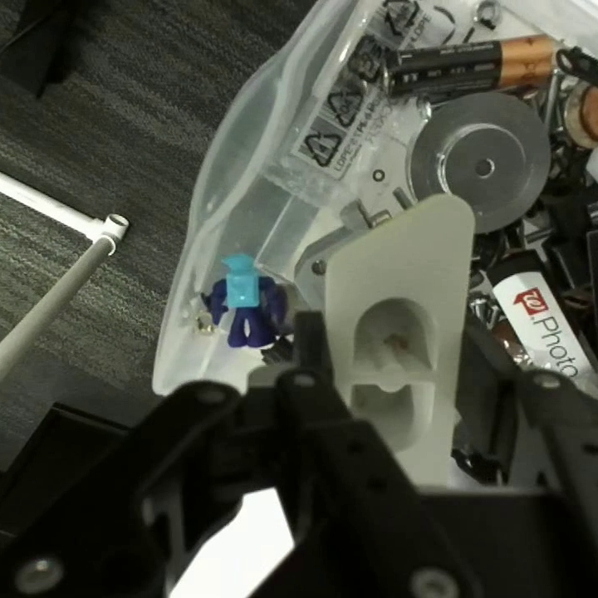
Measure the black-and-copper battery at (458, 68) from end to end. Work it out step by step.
Actual size: about 4.9 cm
Endpoints: (383, 77), (552, 58)
Size in pixels = sqrt((552 - 383)^2 + (77 - 58)^2) = 170 px
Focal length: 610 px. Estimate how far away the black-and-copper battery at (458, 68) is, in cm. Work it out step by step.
Distance from the camera = focal length * actual size / size in pixels = 610 * 4.9 / 170 = 17.6 cm
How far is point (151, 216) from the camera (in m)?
1.14
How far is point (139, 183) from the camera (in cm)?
112.1
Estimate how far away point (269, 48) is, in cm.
102.3
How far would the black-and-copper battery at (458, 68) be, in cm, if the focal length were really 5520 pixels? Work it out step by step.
Distance from the camera = focal length * actual size / size in pixels = 5520 * 4.9 / 170 = 159.1 cm
